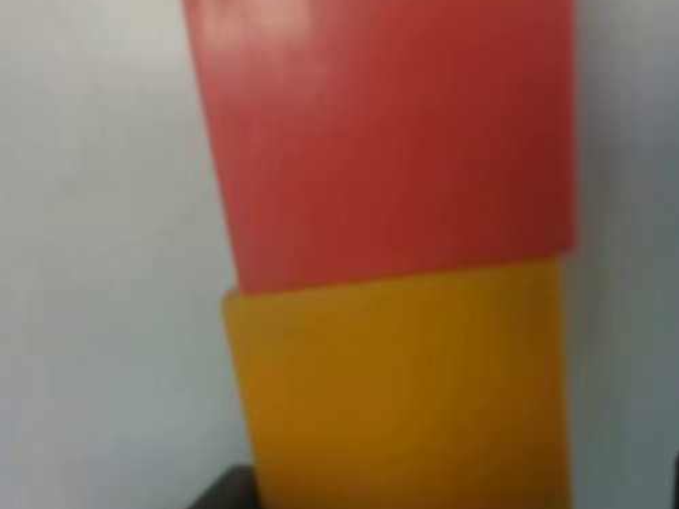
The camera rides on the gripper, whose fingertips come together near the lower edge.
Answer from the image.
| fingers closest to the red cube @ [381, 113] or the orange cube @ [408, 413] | The orange cube. |
